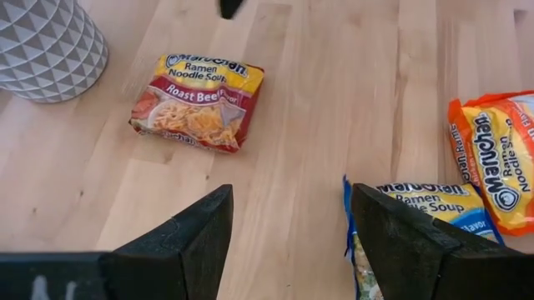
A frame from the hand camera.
How far forward is the blue-and-yellow packet at [457, 204], measured from the fingertips along where the gripper points?
a) 10.4 cm
b) 5.6 cm
c) 3.0 cm
Answer: a
How far forward is the dark red Roast Beef packet at [198, 102], measured from the fingertips along where the gripper points?
a) 9.3 cm
b) 18.6 cm
Answer: b
How far to the left or right of where the gripper is pointing is the dark red Roast Beef packet at [198, 102]?
a) 8.5 cm left
b) 8.5 cm right
Answer: a
Need the vertical delta between the gripper's pointing axis and the dark red Roast Beef packet at [198, 102] in gripper coordinates.
Answer: 0.9 cm up
